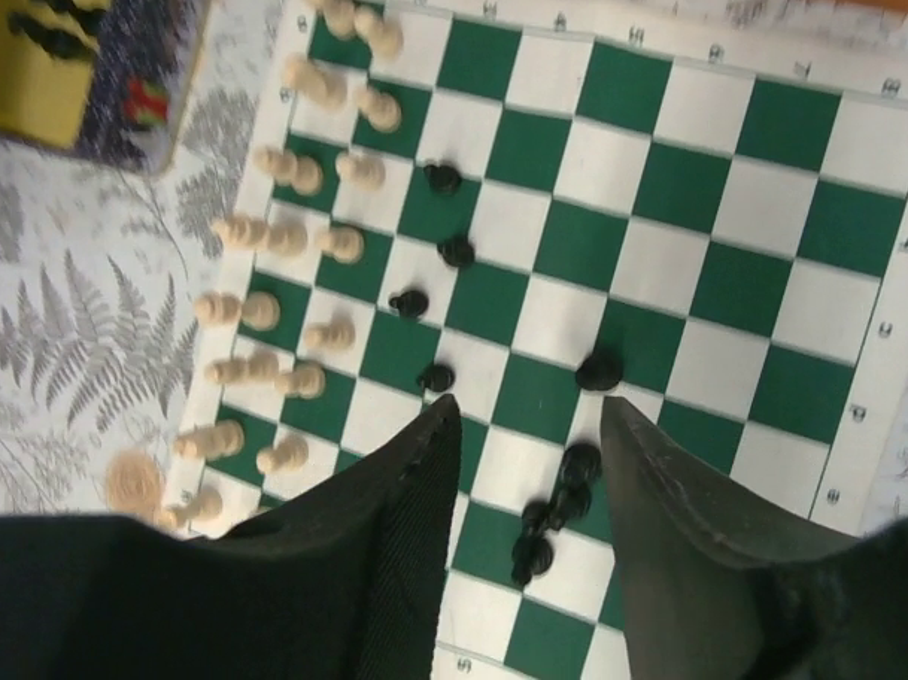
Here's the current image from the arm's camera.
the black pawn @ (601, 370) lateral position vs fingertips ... 3.0 cm to the right.
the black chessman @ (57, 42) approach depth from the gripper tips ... 26.7 cm.
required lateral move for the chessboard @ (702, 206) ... Right.
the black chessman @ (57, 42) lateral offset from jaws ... 26.5 cm to the left.
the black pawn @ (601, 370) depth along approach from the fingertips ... 9.0 cm.
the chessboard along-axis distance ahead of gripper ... 14.5 cm.
